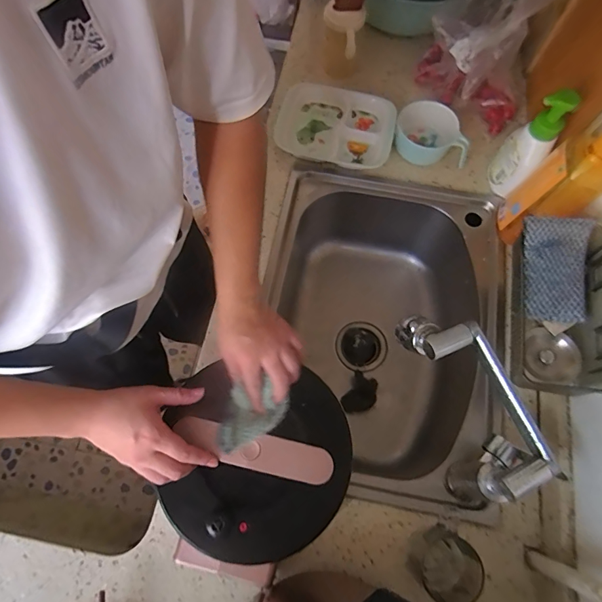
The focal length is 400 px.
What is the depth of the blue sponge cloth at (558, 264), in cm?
57.5
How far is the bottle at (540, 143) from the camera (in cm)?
68.7
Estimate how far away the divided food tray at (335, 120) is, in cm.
80.5
